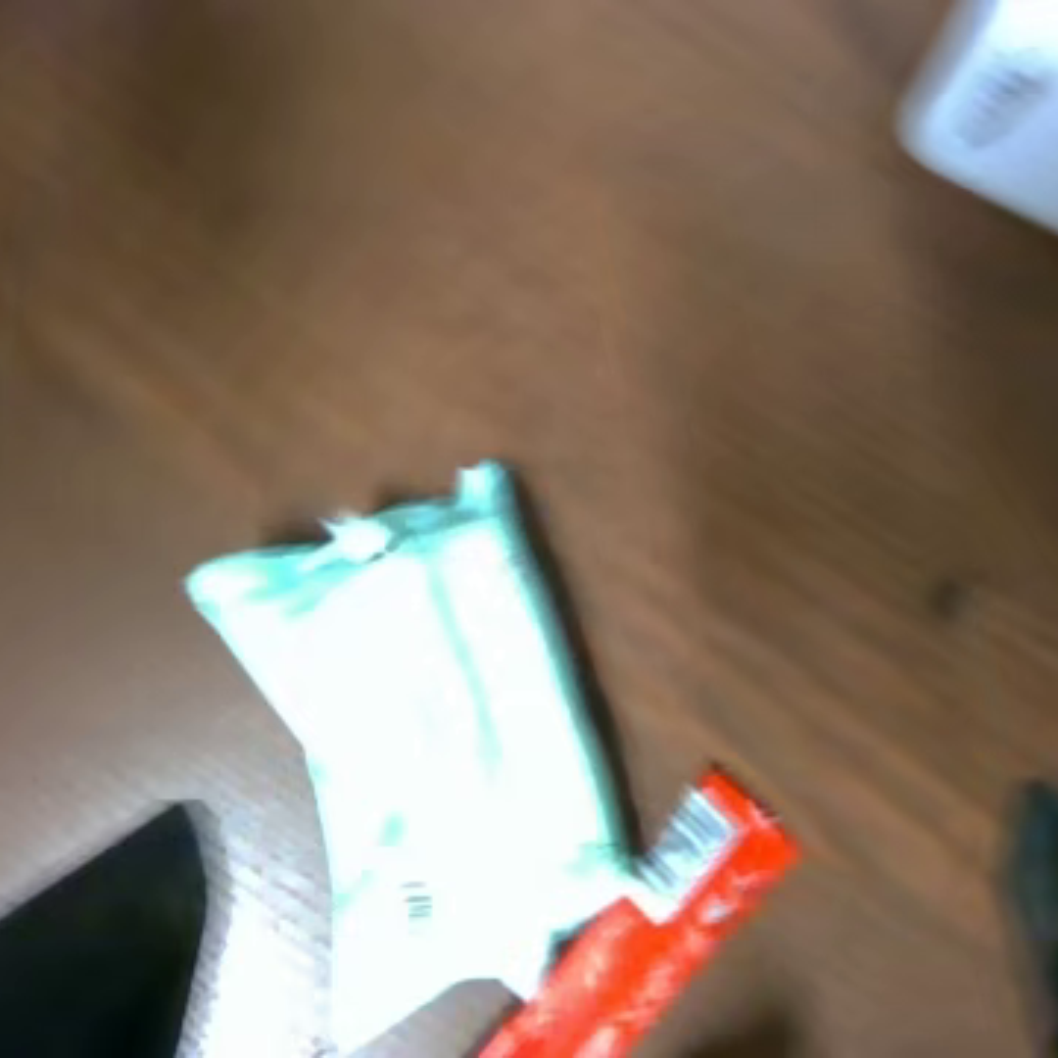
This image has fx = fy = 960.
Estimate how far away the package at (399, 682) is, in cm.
25.7
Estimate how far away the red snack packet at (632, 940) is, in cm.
26.0
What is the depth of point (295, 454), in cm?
27.3
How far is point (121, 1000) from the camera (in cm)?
7.4
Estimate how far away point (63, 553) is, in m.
0.266
